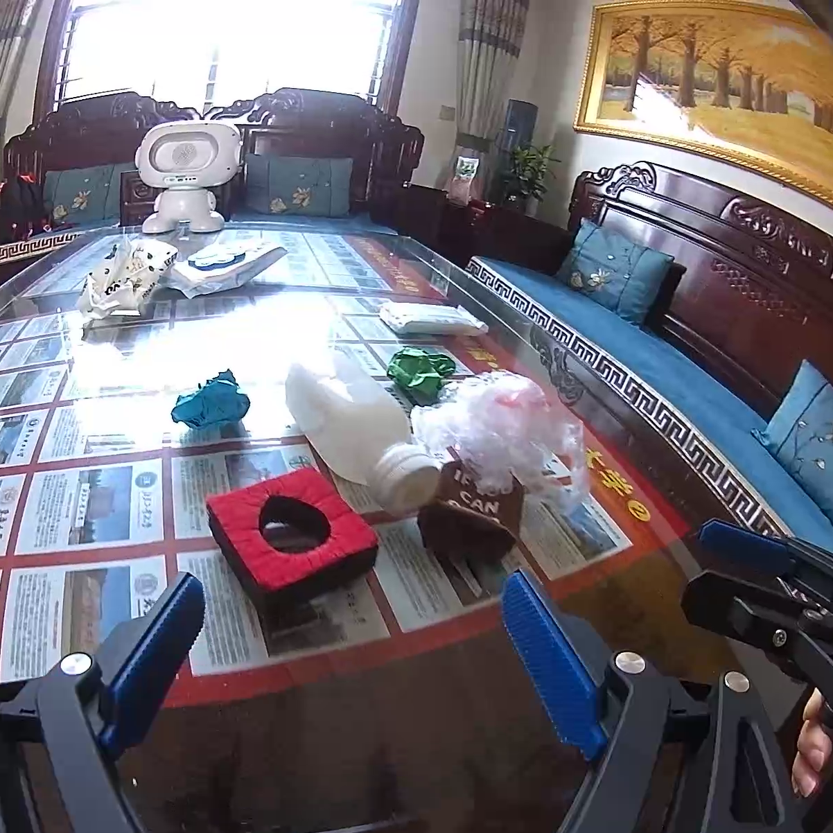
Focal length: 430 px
- To list the teal paper wad seen at [211, 409] ahead of the brown wrapper when naming things across the image from one edge to the other, which edge, left or right, do you begin at?
= left
- If the camera were centred on the brown wrapper and should pan to centre the teal paper wad seen at [211, 409], which pan direction would be an error, right or left?
= right
- In a depth visualization where nearer surfaces are drawn brighter, which would appear darker, the green paper wad seen at [422, 371] or the brown wrapper?
= the green paper wad
- For the green paper wad seen at [422, 371] and the white plastic bottle seen at [353, 434] to be equally far from the camera by moving only the white plastic bottle seen at [353, 434], should the white plastic bottle seen at [353, 434] go away from the camera or toward the camera?
= away from the camera
